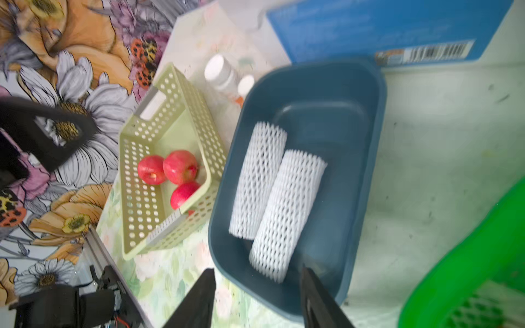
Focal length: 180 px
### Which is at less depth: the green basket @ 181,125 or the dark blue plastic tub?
Comparing the green basket @ 181,125 with the dark blue plastic tub, the nearer to the camera is the dark blue plastic tub.

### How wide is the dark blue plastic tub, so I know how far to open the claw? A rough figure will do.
The dark blue plastic tub is roughly 16 centimeters across.

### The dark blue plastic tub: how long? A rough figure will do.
Measured end to end, the dark blue plastic tub is approximately 24 centimeters.

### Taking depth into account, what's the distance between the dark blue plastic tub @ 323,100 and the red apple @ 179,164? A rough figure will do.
A string stretched from the dark blue plastic tub @ 323,100 to the red apple @ 179,164 would measure 26 centimeters.

